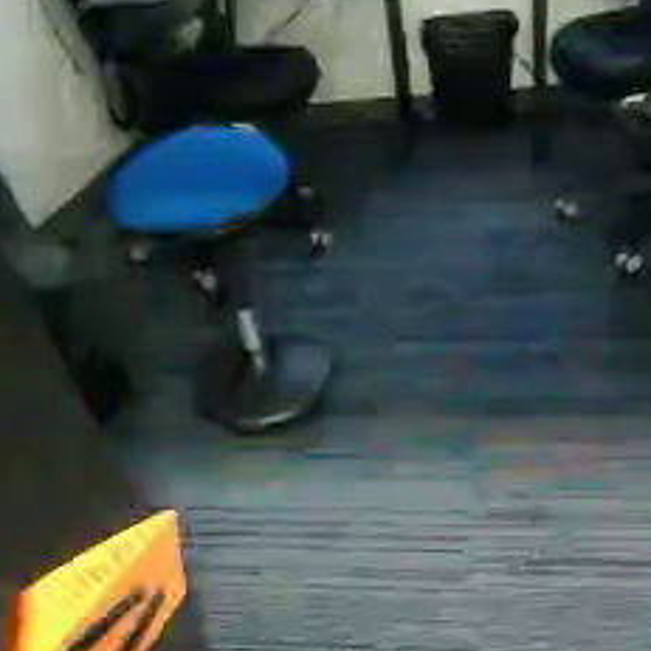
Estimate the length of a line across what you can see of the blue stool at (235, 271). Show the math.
Physical size ≈ 59.4 cm
Edge pixels: (172, 132), (301, 414)
Size in pixels = √((301 - 172)² + (414 - 132)²) = 310 px
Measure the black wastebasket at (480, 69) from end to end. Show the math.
Physical size ≈ 30.6 cm
Edge pixels: (432, 69), (511, 69)
Size in pixels = 511 - 432 = 79 px
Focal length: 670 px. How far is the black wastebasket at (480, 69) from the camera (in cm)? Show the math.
Distance from the camera = focal length · physical size / size in pixels = 670 · 30.6 / 79 = 259.5 cm
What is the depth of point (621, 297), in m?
1.722
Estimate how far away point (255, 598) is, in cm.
113.9
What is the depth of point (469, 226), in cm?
211.2
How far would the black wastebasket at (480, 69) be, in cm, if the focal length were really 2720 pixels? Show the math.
Distance from the camera = focal length · physical size / size in pixels = 2720 · 30.6 / 79 = 1053.6 cm
